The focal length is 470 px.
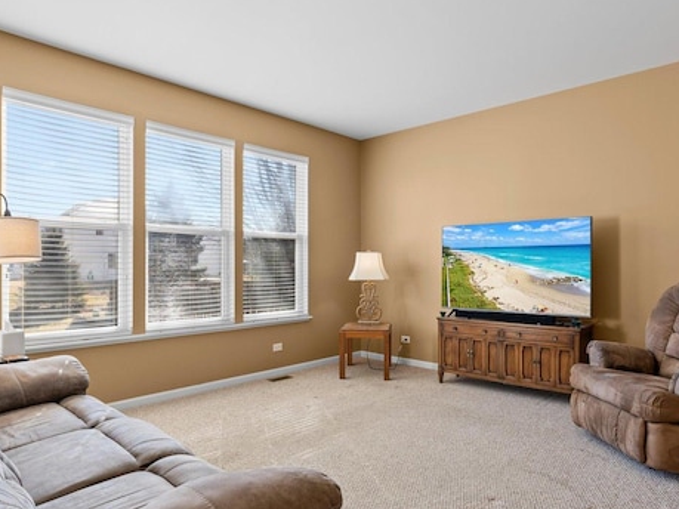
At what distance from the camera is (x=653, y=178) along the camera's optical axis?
12.7 ft

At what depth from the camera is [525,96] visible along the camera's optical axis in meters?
4.57

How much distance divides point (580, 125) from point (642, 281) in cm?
151

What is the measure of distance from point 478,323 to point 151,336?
2975 millimetres

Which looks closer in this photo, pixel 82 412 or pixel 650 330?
pixel 82 412

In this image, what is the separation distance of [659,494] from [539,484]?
59 cm

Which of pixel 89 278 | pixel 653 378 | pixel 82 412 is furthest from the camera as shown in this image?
pixel 89 278

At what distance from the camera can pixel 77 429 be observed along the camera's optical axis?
1.99m

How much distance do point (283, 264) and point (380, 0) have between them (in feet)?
9.83

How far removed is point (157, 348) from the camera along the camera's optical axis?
410 centimetres

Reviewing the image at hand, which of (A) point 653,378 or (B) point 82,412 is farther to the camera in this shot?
(A) point 653,378

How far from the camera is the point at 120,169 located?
398cm

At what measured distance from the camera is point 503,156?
15.7ft

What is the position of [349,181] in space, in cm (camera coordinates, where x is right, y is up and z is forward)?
(14, 92, 597)

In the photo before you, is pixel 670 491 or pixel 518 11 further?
pixel 518 11

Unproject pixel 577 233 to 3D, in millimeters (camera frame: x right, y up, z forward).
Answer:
(2054, 181, 4010)

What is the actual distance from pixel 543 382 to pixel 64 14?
4.54 meters

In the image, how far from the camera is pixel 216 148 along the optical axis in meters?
4.65

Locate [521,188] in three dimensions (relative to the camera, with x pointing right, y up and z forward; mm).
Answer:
(1816, 651, 4665)

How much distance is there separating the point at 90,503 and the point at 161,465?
0.28m

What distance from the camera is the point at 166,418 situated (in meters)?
3.64

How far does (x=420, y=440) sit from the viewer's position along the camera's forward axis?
315cm

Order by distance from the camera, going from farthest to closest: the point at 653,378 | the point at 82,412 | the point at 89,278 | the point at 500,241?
the point at 500,241
the point at 89,278
the point at 653,378
the point at 82,412
